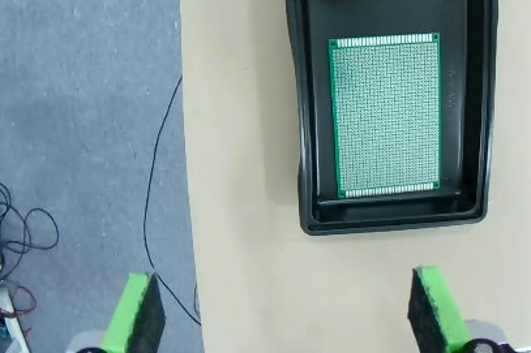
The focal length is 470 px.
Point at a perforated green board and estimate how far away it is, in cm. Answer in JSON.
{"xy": [385, 76], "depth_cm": 32.4}
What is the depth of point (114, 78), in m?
1.222
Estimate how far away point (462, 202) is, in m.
0.335
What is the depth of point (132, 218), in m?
1.342
